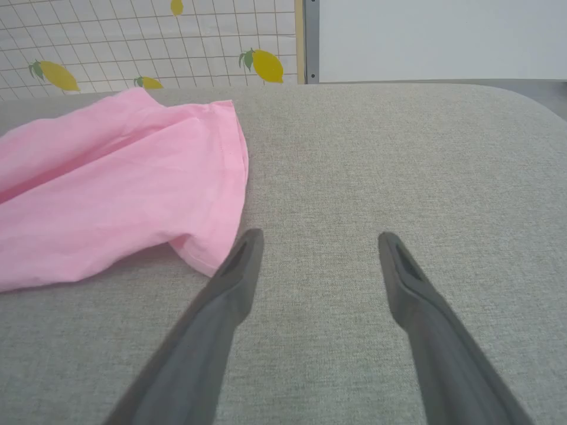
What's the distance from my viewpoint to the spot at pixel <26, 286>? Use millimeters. I'd say 173 millimeters.
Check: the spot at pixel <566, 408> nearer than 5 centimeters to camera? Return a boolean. False
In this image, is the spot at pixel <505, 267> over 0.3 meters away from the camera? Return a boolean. False
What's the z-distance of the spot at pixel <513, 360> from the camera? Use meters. Depth: 0.130 meters.
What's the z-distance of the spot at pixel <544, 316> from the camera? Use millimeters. Its depth is about 144 millimeters.
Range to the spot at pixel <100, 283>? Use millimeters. Maybe 173 millimeters.
